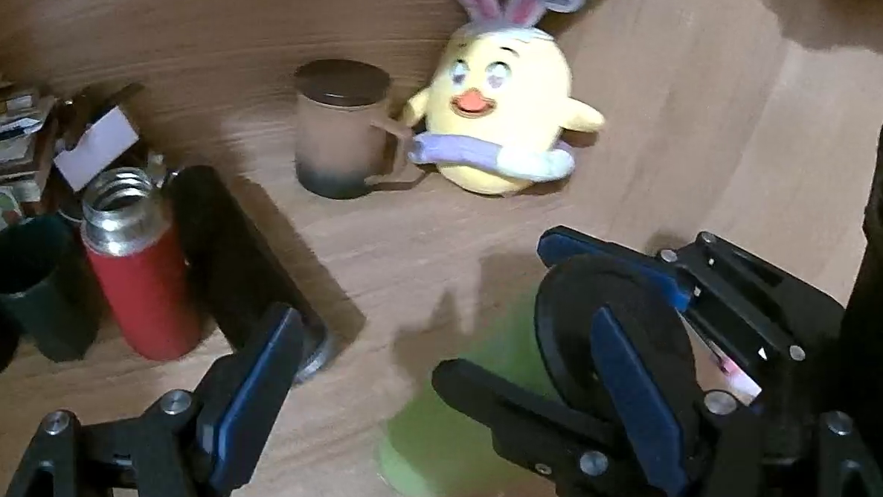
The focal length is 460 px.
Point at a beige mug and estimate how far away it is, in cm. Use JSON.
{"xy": [341, 131], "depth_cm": 39.1}
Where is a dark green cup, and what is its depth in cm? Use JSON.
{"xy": [65, 326], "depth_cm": 20.8}
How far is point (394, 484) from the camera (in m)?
0.22
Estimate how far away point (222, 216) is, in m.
0.31
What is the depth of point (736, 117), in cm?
33.4
